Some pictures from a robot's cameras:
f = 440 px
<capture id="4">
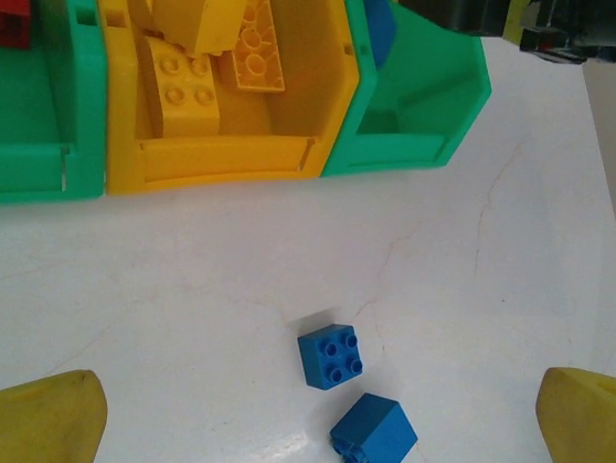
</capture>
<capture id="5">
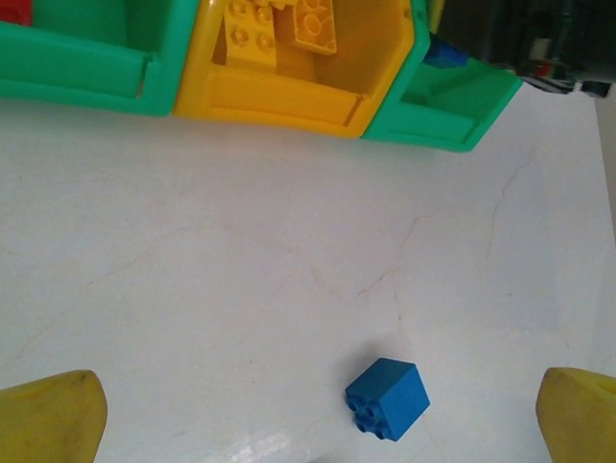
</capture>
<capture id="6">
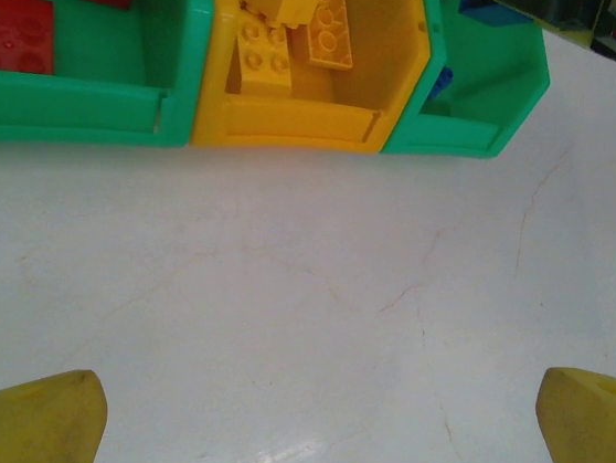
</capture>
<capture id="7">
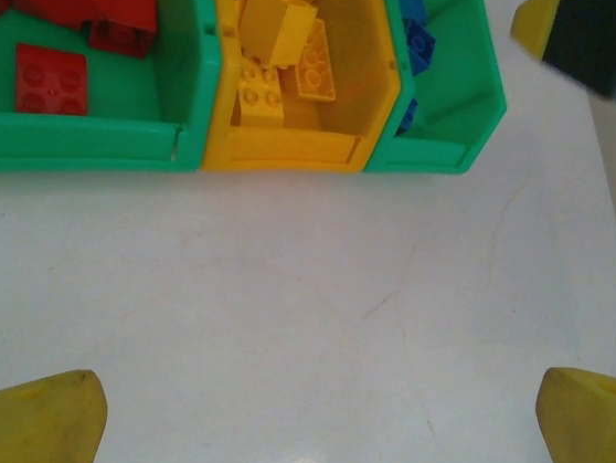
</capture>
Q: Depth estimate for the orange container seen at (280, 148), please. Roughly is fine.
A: Close to 27cm.
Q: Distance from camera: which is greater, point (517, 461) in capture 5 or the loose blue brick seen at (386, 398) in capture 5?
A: Farther: point (517, 461) in capture 5
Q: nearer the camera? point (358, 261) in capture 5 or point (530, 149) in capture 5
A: Point (358, 261) in capture 5 is closer.
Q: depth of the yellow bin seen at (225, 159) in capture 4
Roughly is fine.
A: That's 22cm.
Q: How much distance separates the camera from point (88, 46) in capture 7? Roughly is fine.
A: I'd say 25cm.
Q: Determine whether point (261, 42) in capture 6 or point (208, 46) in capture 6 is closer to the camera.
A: Point (208, 46) in capture 6 sits closer.
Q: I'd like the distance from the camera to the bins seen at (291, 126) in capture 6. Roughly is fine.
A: It's 23cm away.
